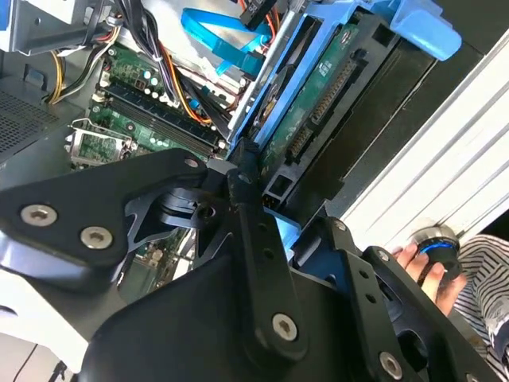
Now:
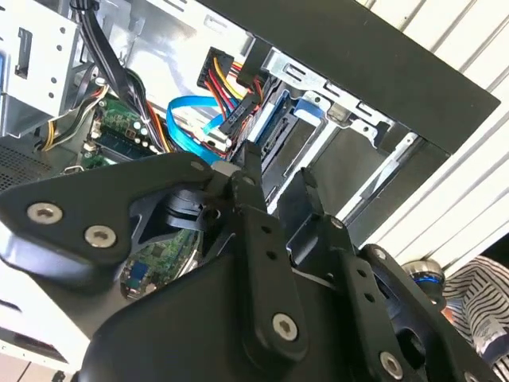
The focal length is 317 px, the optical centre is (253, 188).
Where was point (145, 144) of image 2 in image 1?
[155, 95]
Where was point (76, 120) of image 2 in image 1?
[84, 72]
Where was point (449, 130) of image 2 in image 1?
[482, 26]
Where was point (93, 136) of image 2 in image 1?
[102, 85]
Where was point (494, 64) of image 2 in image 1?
out of view
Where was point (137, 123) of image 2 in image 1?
[147, 73]
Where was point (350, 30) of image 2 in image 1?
out of view
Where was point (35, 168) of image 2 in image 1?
[42, 117]
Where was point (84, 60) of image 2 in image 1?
out of view
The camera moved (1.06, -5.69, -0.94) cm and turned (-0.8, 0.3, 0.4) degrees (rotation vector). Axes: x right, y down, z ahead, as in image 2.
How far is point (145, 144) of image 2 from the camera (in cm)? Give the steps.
Same point in image 1: (155, 95)
Lens distortion: small
Without the rotation = (155, 95) rotated by (0.8, -0.3, -0.4) degrees = (152, 91)
Disparity in y = 91 - 144 = -53 px
Pixels from centre = 91 - 188 = -97 px
Depth = (focal length * move down - pixels from centre * move ahead) / disparity = (317 * (-5.69) - (-97) * (-0.94)) / (-53) = (-1803.73 - 91.18) / (-53) = -1894.91 / (-53) = 35.8 cm
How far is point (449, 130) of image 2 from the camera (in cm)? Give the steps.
Same point in image 1: (482, 26)
Lens distortion: small
Without the rotation = (482, 26) rotated by (0.8, -0.3, -0.4) degrees = (480, 19)
Disparity in y = 19 - 130 = -111 px
Pixels from centre = 19 - 188 = -169 px
Depth = (focal length * move down - pixels from centre * move ahead) / disparity = (317 * (-5.69) - (-169) * (-0.94)) / (-111) = (-1803.73 - 158.86) / (-111) = -1962.59 / (-111) = 17.7 cm
